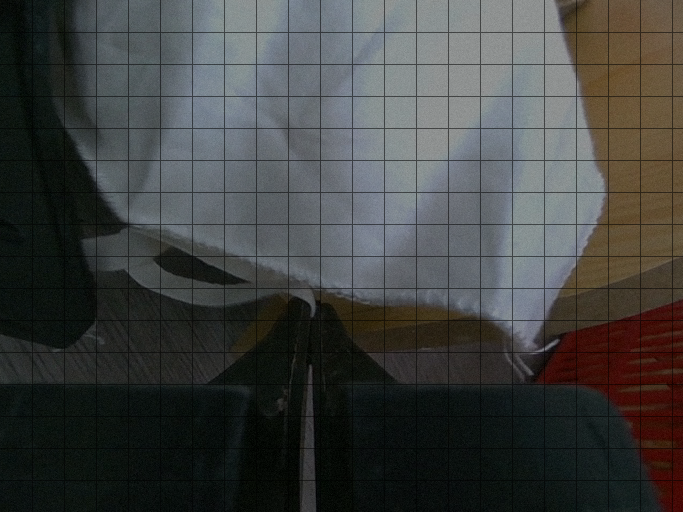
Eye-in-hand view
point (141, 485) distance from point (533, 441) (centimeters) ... 2.7
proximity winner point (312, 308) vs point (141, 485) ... point (141, 485)
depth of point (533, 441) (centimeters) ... 3.3
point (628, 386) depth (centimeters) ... 28.0
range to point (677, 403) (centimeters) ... 24.4
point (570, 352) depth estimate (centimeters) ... 35.6
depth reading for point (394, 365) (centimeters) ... 27.1
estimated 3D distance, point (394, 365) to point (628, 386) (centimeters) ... 14.0
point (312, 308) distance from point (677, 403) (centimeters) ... 22.1
